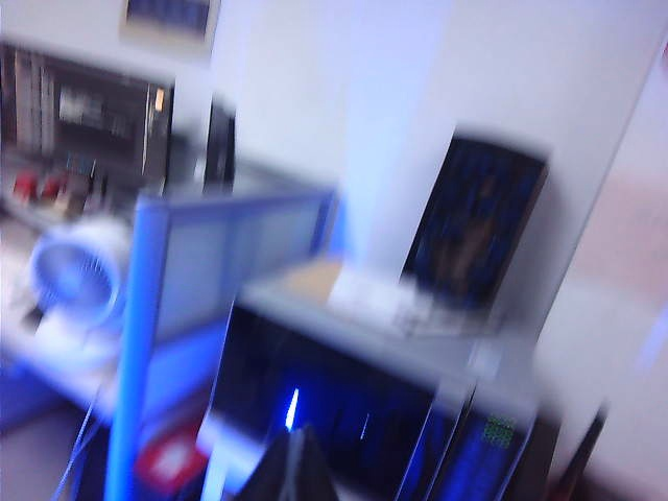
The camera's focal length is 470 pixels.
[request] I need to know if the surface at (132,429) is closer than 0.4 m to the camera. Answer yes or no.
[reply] no
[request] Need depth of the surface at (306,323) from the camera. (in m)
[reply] Roughly 0.699 m.
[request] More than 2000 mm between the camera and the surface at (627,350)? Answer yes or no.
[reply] no
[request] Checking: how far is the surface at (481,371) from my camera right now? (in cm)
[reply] The depth is 69.1 cm.
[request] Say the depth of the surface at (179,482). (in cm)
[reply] Roughly 87.9 cm from the viewpoint.
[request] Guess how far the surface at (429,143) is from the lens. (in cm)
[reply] I'd estimate 118.2 cm.
